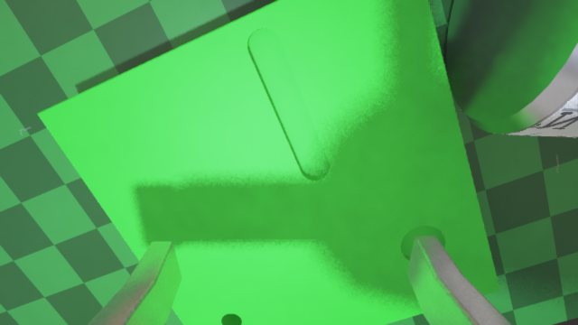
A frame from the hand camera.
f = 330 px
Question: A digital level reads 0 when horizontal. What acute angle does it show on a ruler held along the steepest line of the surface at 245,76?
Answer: 0°

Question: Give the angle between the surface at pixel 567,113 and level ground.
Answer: 43°

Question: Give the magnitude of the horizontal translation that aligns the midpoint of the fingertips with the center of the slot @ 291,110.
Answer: 56 millimeters

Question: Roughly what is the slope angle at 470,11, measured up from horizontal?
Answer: 90°

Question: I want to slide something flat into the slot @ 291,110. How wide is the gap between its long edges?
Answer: 13 millimeters

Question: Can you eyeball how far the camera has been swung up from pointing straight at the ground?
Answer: 21°

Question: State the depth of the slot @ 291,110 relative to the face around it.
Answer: 3 millimeters

